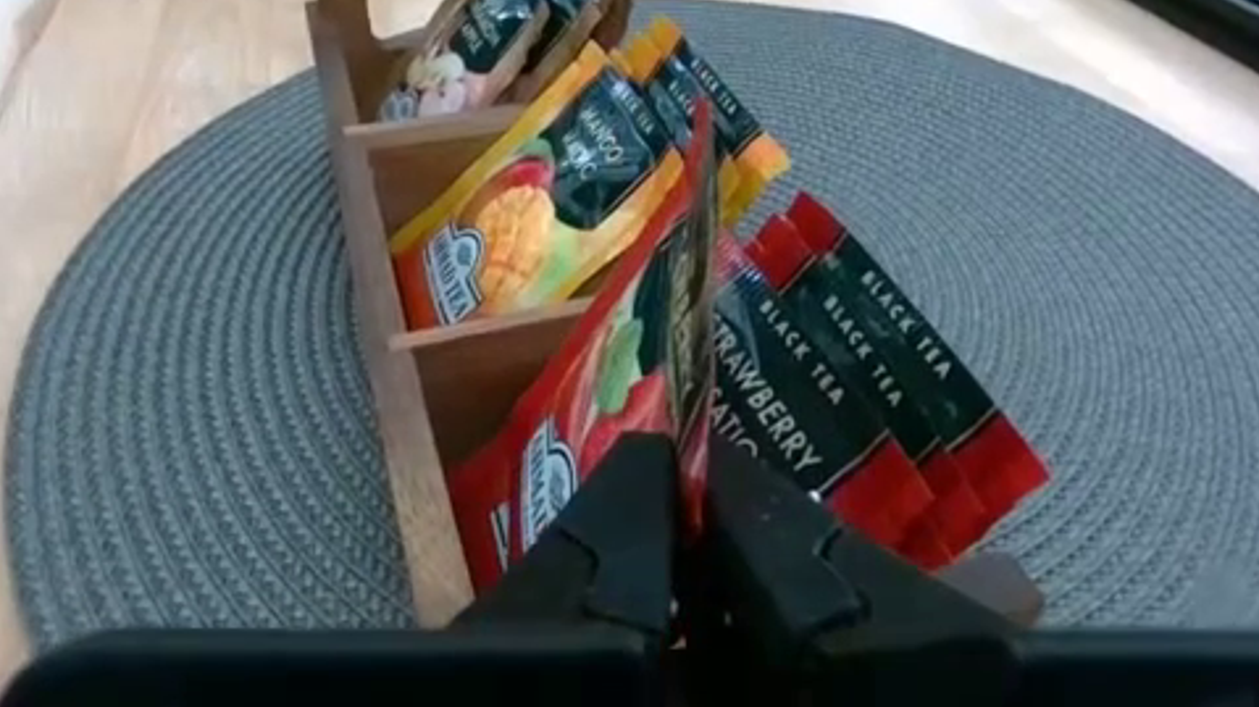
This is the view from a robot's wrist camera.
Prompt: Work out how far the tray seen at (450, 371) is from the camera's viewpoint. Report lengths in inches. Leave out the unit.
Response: 6.0

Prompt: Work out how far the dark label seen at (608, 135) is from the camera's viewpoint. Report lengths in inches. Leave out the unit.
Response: 7.3

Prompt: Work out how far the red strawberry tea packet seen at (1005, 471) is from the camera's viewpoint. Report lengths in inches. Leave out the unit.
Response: 5.3

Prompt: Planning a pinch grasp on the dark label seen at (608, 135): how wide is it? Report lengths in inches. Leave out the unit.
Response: 1.1

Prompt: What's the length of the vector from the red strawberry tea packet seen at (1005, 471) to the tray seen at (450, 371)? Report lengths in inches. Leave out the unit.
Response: 3.6

